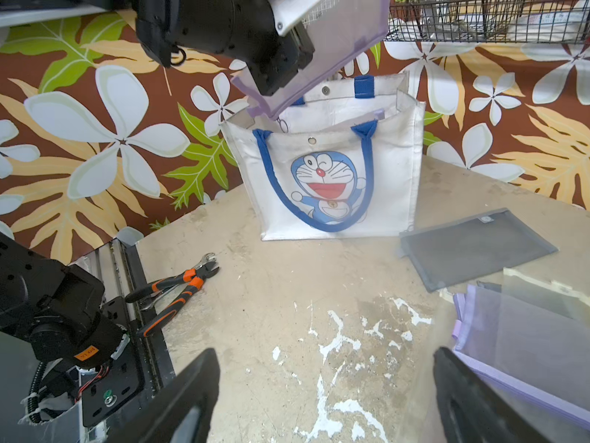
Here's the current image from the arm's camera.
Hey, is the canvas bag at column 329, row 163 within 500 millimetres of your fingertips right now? Yes.
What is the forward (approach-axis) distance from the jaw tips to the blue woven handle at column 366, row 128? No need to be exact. 11 inches.
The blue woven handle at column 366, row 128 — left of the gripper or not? No.
